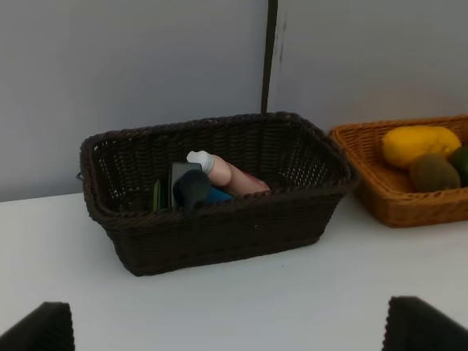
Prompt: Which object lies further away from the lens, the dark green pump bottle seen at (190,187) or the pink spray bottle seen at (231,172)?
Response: The pink spray bottle.

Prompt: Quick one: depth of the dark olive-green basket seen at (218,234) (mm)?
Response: 541 millimetres.

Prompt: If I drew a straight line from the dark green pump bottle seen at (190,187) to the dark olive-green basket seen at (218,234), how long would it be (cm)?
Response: 7.3 centimetres.

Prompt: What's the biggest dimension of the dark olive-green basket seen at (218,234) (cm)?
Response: 30.1 centimetres.

